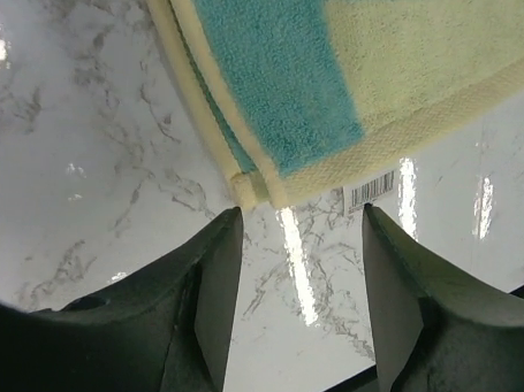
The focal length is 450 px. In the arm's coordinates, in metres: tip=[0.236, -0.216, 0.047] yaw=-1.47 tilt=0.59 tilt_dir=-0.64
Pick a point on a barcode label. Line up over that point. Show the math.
Barcode label: at (361, 194)
Going straight down, the gripper lands at: (270, 182)
Gap right in the image ≈ 0.048 m
Gap up in the image ≈ -0.024 m
Image right, in the arm's axes = (cos(yaw), sin(yaw)) = (cos(-1.47), sin(-1.47)) = (0.101, -0.995)
Image up, in the arm's axes = (-sin(yaw), cos(yaw)) = (0.995, 0.101)
Move = gap right × image right + gap up × image up = 0.048 × (0.101, -0.995) + (-0.024) × (0.995, 0.101) = (-0.019, -0.050) m
Target = tip + move = (0.236, -0.216) + (-0.019, -0.050) = (0.217, -0.266) m
Length of the move = √((-0.019)² + (-0.050)²) = 0.053 m
Lined up before the move (within 0.02 m)? 0.053 ≥ 0.02, so no
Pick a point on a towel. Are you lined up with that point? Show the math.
Towel: at (340, 23)
Going straight down, the gripper lands at: (270, 182)
Gap right in the image ≈ 0.028 m
Gap up in the image ≈ 0.056 m
Image right, in the arm's axes = (cos(yaw), sin(yaw)) = (cos(-1.47), sin(-1.47)) = (0.101, -0.995)
Image up, in the arm's axes = (-sin(yaw), cos(yaw)) = (0.995, 0.101)
Move = gap right × image right + gap up × image up = 0.028 × (0.101, -0.995) + 0.056 × (0.995, 0.101) = (0.059, -0.022) m
Target = tip + move = (0.236, -0.216) + (0.059, -0.022) = (0.295, -0.238) m
Length of the move = √(0.059² + (-0.022)²) = 0.063 m
Lined up (within 0.02 m)? 0.063 ≥ 0.02, so no
